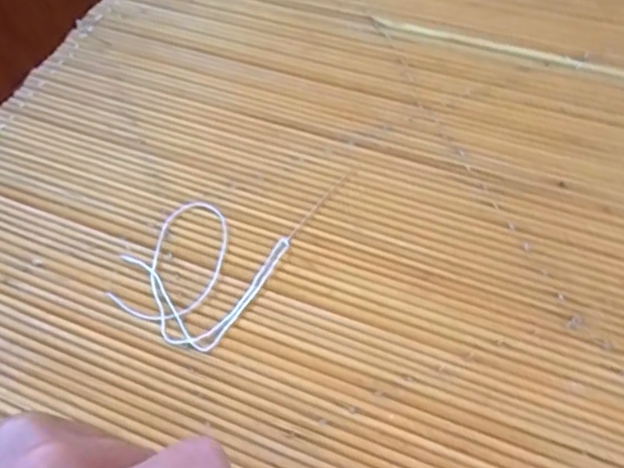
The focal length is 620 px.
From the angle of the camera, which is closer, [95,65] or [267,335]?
[267,335]

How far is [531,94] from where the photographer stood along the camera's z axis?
1.223 ft

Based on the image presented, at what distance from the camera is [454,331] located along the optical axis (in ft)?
0.96

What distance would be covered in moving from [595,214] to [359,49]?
0.599 ft

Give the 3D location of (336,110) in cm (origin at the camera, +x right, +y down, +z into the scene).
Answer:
(1.5, -7.5, 37.8)

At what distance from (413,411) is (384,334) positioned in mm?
39

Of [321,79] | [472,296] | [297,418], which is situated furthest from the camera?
[321,79]

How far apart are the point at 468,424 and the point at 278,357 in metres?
0.09

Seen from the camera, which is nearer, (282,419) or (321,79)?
(282,419)

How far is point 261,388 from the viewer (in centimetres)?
28.3

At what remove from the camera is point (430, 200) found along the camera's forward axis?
1.107 ft

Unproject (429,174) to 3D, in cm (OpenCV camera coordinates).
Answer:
(6.6, -3.3, 34.7)

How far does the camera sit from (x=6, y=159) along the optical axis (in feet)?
1.21

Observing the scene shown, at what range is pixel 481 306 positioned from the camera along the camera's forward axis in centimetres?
29.9

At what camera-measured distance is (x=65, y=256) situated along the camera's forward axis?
330 millimetres

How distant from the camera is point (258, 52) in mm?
416

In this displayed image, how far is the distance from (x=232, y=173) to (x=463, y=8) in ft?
0.66

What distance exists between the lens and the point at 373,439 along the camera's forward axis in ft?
0.87

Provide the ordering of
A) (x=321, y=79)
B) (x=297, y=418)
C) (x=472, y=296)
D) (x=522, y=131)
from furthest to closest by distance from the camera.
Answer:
(x=321, y=79)
(x=522, y=131)
(x=472, y=296)
(x=297, y=418)

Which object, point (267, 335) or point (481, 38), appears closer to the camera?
point (267, 335)

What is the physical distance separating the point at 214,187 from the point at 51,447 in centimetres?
18.5

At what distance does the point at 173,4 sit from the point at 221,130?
128 millimetres

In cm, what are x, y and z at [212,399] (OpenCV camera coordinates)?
(-4.6, 7.6, 28.2)
